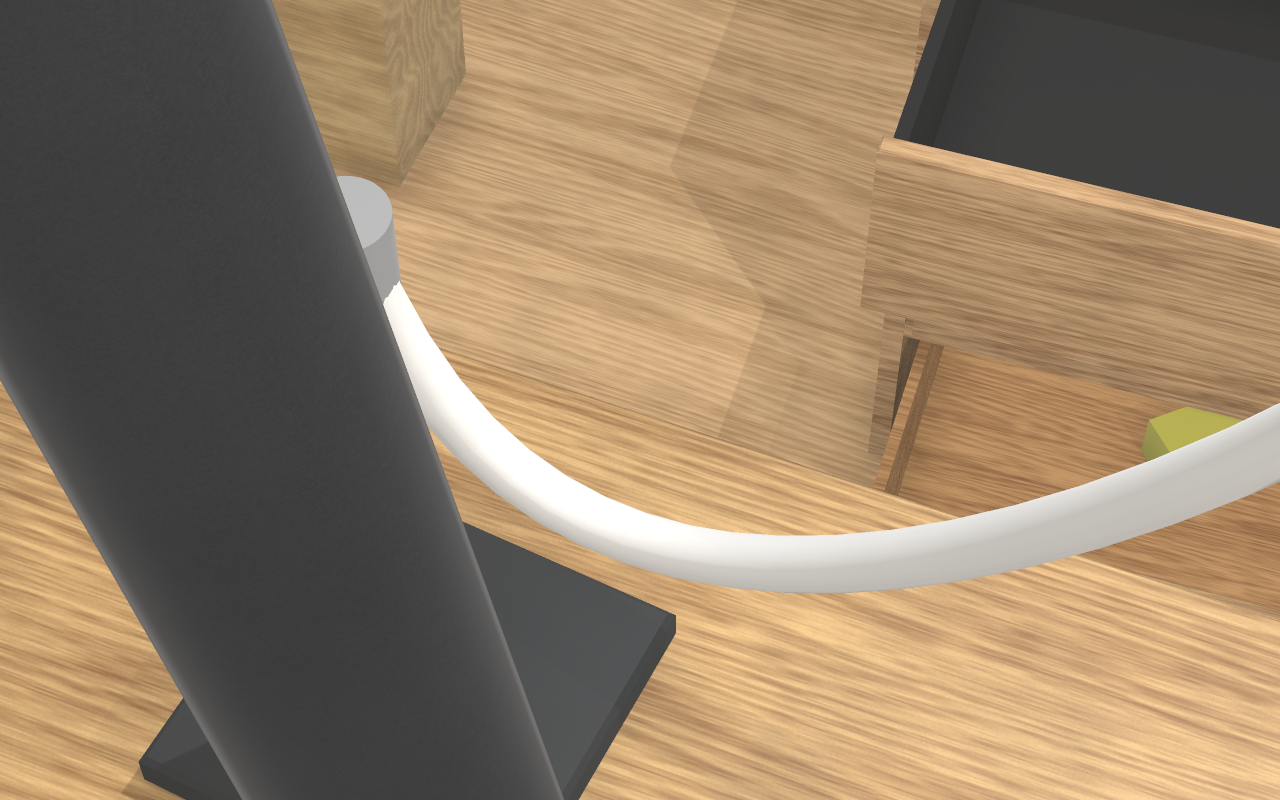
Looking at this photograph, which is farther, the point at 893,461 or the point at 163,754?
the point at 893,461

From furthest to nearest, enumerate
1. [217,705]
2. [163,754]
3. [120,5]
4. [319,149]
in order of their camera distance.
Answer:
[163,754] → [217,705] → [319,149] → [120,5]

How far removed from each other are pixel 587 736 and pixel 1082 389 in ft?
4.036

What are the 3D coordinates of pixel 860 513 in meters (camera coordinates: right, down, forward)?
(0.070, 0.036, 0.840)

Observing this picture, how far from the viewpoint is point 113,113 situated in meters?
0.247

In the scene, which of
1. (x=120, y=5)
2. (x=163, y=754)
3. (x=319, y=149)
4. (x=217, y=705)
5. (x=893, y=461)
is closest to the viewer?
(x=120, y=5)

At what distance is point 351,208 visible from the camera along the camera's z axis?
60.9cm

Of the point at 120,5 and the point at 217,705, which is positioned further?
the point at 217,705

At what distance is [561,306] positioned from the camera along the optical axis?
2022mm

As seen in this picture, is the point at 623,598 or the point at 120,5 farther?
the point at 623,598

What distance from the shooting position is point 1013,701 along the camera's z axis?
2.626ft

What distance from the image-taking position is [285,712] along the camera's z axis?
0.334 metres

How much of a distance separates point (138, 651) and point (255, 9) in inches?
22.64

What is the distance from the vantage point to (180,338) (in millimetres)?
273

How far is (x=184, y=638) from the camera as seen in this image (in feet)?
1.062

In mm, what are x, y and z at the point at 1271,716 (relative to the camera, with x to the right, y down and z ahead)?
(191, 96, 797)

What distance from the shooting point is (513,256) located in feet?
6.726

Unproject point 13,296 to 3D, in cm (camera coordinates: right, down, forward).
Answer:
(-6.3, -1.0, 26.7)

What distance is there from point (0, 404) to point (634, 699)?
9.33 inches

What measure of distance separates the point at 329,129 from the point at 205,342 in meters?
1.812

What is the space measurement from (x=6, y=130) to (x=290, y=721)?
0.113m

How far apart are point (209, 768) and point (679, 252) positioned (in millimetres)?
1310

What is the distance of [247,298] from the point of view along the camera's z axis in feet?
0.899
